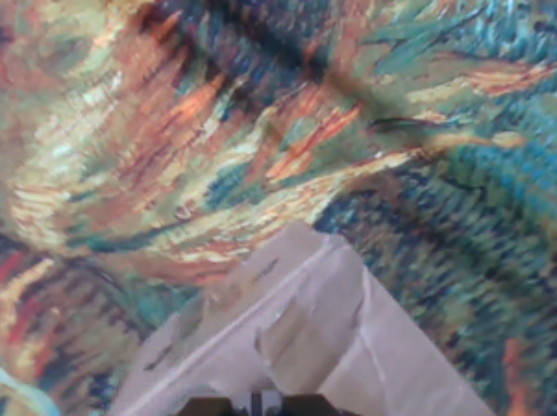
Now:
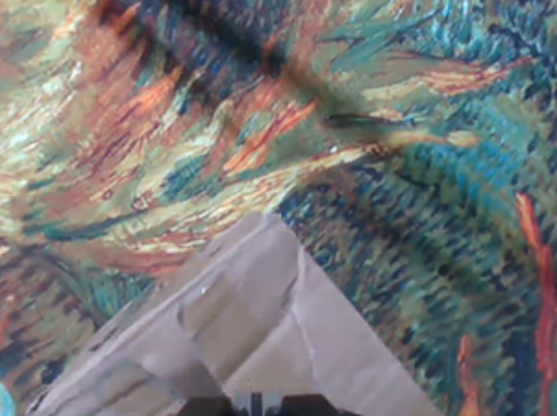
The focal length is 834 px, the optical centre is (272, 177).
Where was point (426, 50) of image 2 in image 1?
[470, 50]
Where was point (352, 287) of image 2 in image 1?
[397, 292]
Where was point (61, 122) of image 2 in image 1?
[103, 133]
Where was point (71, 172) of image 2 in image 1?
[113, 183]
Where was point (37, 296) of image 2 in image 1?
[82, 308]
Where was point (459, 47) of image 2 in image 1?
[504, 46]
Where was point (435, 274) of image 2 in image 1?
[482, 278]
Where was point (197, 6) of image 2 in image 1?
[237, 11]
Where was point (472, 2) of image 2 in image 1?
[517, 0]
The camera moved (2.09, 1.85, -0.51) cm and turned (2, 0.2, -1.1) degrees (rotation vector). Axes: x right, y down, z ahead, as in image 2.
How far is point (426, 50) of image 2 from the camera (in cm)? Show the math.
Same point in image 1: (470, 50)
Lens distortion: small
Without the rotation = (470, 50) rotated by (-2, -0.2, 1.1) degrees = (468, 83)
Shift in x = 468 - 426 = 42 px
Pixels from centre = 468 - 272 = 196 px
Depth = (focal length · move right - pixels from centre · move ahead) / shift = (834 · 2.09 - 196 · (-0.51)) / 42 = (1743.06 - (-99.96)) / 42 = 1843.02 / 42 = 43.9 cm
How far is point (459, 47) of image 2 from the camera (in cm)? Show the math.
Same point in image 1: (504, 46)
Lens distortion: small
Without the rotation = (504, 46) rotated by (-2, -0.2, 1.1) degrees = (502, 80)
Shift in x = 502 - 459 = 43 px
Pixels from centre = 502 - 272 = 230 px
Depth = (focal length · move right - pixels from centre · move ahead) / shift = (834 · 2.09 - 230 · (-0.51)) / 43 = (1743.06 - (-117.3)) / 43 = 1860.36 / 43 = 43.3 cm
